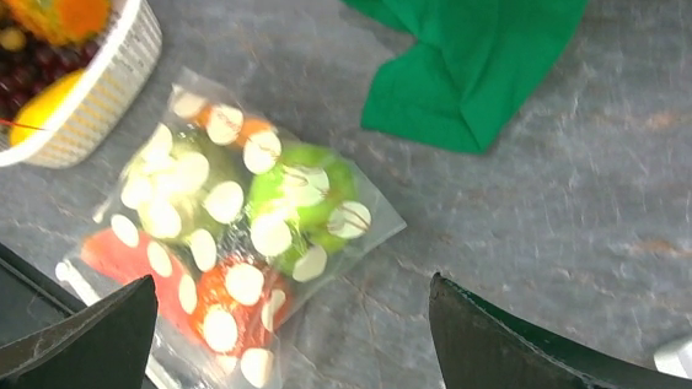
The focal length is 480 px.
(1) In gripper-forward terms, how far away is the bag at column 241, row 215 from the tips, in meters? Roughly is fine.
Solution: About 0.13 m.
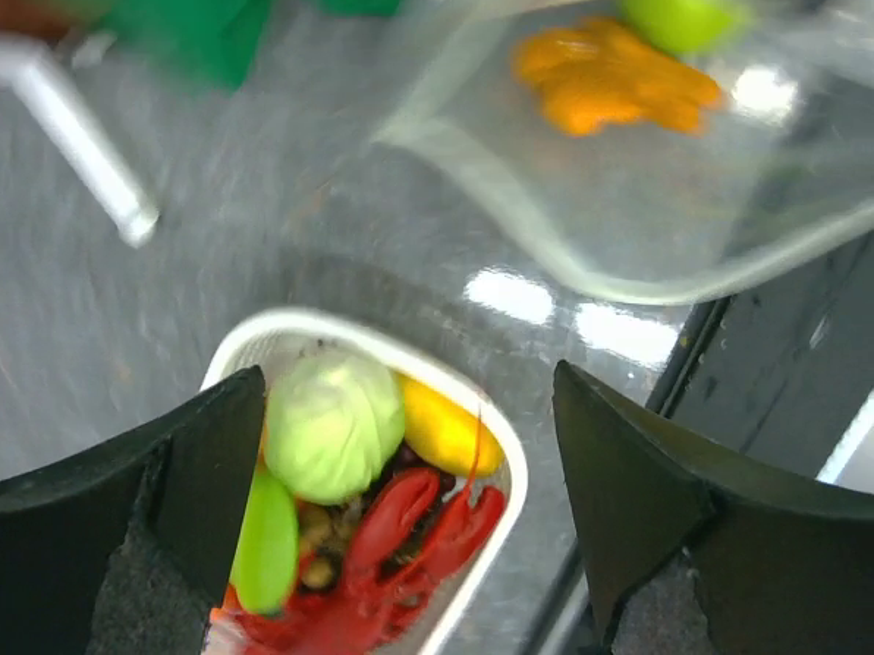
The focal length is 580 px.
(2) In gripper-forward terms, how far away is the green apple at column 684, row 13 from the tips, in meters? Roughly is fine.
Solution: About 0.25 m.
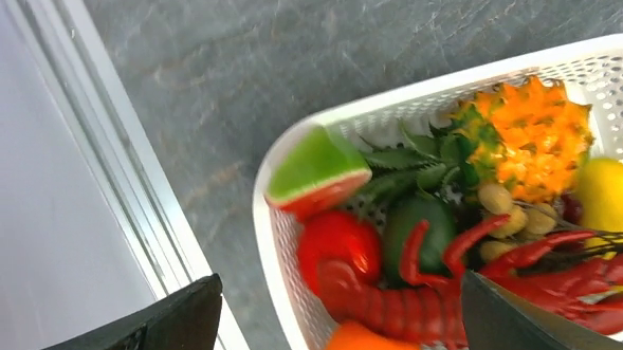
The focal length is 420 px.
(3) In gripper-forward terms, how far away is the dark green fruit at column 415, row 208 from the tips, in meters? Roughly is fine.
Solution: About 0.13 m.
